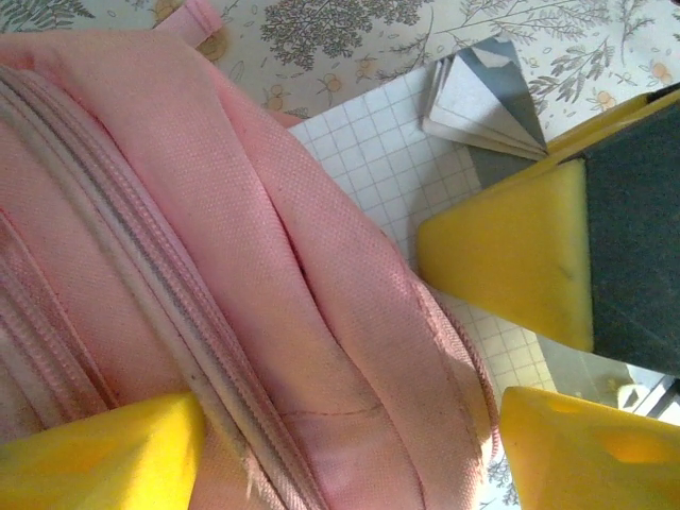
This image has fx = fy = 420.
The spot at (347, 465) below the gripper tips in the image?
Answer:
yes
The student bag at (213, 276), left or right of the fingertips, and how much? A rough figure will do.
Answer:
3 cm to the left
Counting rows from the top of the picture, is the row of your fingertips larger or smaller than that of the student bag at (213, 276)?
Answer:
larger
